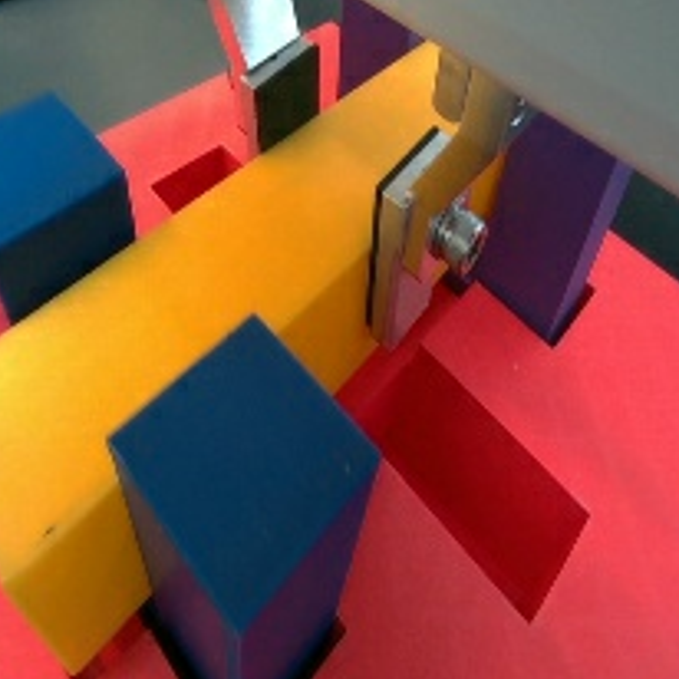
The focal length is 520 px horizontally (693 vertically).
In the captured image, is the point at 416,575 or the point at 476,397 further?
the point at 476,397

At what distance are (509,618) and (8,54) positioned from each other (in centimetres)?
36.3

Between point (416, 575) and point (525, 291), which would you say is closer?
point (416, 575)

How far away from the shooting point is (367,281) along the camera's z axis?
0.126m

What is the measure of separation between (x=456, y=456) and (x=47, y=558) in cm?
13.2

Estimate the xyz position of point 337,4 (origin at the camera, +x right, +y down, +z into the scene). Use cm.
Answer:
(-0.2, -18.5, 38.5)

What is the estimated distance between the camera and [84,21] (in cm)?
34.4

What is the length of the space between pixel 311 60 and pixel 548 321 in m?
0.098

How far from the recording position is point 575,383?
0.551 feet

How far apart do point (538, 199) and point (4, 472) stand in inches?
5.85

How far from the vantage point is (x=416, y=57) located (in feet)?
0.552

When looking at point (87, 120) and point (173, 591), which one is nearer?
point (173, 591)

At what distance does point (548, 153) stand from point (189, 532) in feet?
0.434

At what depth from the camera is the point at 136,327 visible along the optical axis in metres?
0.097

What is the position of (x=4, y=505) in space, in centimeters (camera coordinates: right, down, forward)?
(-5.2, 1.9, 7.6)

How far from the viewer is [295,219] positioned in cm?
12.1

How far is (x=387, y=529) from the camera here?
133 millimetres

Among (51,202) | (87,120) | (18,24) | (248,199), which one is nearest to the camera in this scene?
(51,202)

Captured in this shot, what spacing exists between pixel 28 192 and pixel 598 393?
0.535ft

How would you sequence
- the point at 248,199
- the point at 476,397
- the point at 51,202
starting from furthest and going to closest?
the point at 476,397 > the point at 248,199 > the point at 51,202

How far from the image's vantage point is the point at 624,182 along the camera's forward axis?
0.160 metres

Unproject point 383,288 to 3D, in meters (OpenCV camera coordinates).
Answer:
(0.010, -0.009, 0.122)

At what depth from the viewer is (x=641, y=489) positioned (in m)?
0.151
